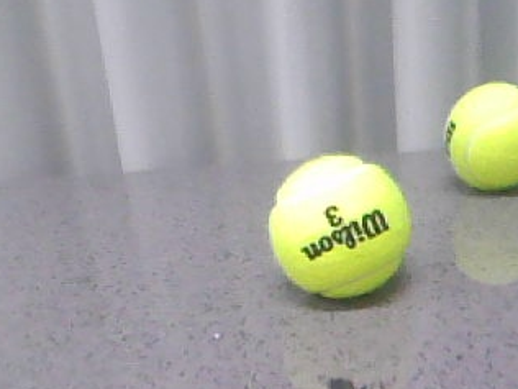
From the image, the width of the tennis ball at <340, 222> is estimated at 7 centimetres.
